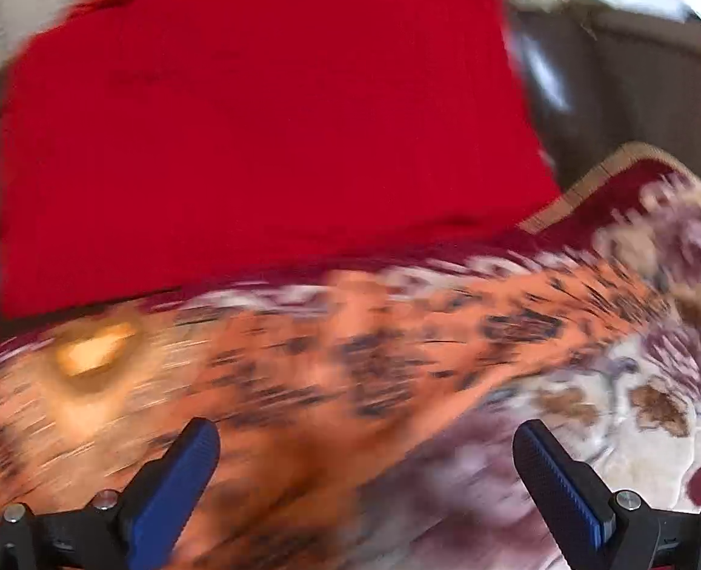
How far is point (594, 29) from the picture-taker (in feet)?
1.932

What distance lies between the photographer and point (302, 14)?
46.0cm

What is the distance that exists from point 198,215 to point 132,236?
0.101 metres

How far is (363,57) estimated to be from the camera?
0.481m

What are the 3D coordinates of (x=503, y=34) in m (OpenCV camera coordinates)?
(0.265, -0.453, 0.515)

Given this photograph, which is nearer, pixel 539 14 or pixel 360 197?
pixel 360 197

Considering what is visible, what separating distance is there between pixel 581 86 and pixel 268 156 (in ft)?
2.203

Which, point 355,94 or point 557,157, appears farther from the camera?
point 557,157

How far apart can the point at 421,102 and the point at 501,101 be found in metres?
0.147

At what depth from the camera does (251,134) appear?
1.533 feet

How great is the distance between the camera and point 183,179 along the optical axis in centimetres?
45.7

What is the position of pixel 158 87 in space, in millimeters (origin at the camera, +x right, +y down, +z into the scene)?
(-285, -297, 444)

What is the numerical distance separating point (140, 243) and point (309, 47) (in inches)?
14.47

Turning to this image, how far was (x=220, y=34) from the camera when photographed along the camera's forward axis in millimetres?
448

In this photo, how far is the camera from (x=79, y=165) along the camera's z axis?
0.426m

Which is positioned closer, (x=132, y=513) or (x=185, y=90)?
(x=132, y=513)

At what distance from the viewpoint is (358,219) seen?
0.482 m

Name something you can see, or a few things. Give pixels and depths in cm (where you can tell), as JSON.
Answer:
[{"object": "collar", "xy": [93, 354]}, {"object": "blouse", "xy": [248, 401]}, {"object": "red cloth", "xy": [258, 129], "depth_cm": 46.8}]
